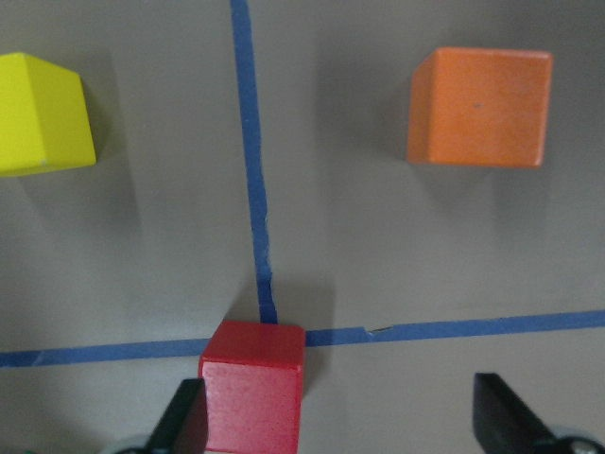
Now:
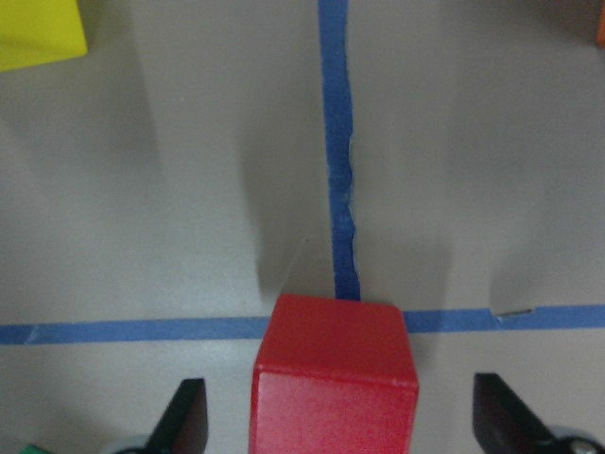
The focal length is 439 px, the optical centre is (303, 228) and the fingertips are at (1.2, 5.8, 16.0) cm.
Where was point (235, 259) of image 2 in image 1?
[191, 297]
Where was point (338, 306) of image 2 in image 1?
[262, 327]
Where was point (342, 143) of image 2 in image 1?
[261, 219]
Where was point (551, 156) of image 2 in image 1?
[391, 226]
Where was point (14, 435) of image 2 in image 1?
[16, 444]
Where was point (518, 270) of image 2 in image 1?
[379, 300]
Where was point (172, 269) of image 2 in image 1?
[146, 305]
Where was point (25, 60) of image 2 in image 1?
[54, 167]
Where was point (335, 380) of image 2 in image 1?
[253, 367]
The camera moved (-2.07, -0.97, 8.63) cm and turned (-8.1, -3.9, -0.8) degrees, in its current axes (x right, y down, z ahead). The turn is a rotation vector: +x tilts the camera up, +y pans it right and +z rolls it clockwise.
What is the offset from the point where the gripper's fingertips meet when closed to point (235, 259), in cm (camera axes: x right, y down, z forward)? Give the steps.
Same point in image 1: (191, 297)
Lens distortion: small
Corrected for the turn = (191, 297) rotated by (8.1, 3.9, 0.8) degrees = (223, 232)
Shift in y = 232 − 259 = -27 px
Pixels from centre = 232 − 228 = 4 px
Depth = (focal length × move down − pixels from centre × move ahead) ÷ shift = (439 × (-0.97) − 4 × 8.63) ÷ (-27) = (-425.83 − 34.52) ÷ (-27) = -460.35 ÷ (-27) = 17.1 cm
Right of the camera = (x − centre x) × depth ÷ focal length = (235 − 303) × 17.1 ÷ 439 = -2.6 cm
Down from the camera = (y − centre y) × depth ÷ focal length = (259 − 228) × 17.1 ÷ 439 = 1.2 cm
Offset = (right, down, depth) − fingertips = (-2.6, 1.2, 17.1) − (1.2, 5.8, 16.0) = (-3.8, -4.6, 1.1) cm
Between the fingers? no
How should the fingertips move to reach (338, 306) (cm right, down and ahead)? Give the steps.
Same point in image 1: (262, 327)
Lens distortion: small
Corrected for the turn = (262, 327) rotated by (8.1, 3.9, 0.8) degrees = (292, 263)
Shift in x = 292 − 338 = -46 px
Pixels from centre = 292 − 303 = -11 px
Depth = (focal length × move right − pixels from centre × move ahead) ÷ shift = (439 × (-2.07) − (-11) × 8.63) ÷ (-46) = (-908.73 − (-94.93)) ÷ (-46) = -813.8 ÷ (-46) = 17.7 cm
Right of the camera = (x − centre x) × depth ÷ focal length = (338 − 303) × 17.7 ÷ 439 = 1.4 cm
Down from the camera = (y − centre y) × depth ÷ focal length = (306 − 228) × 17.7 ÷ 439 = 3.1 cm
Offset = (right, down, depth) − fingertips = (1.4, 3.1, 17.7) − (1.2, 5.8, 16.0) = (0.2, -2.7, 1.7) cm
Between the fingers? no
